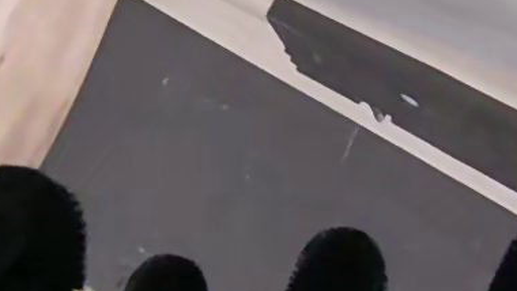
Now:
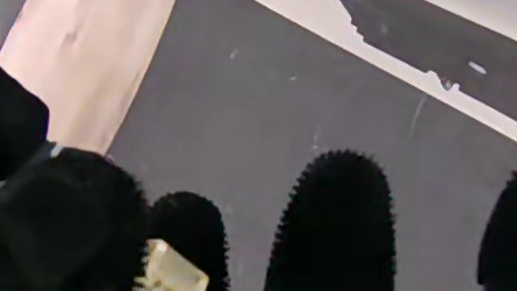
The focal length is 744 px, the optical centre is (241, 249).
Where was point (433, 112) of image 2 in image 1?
[365, 143]
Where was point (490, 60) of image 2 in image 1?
[421, 92]
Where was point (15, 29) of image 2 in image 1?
out of view
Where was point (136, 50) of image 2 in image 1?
[68, 74]
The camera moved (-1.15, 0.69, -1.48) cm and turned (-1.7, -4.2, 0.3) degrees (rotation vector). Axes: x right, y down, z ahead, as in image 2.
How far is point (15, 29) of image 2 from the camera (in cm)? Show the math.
Match in image 1: out of view, so can't triangulate
Depth ≈ 80.5 cm
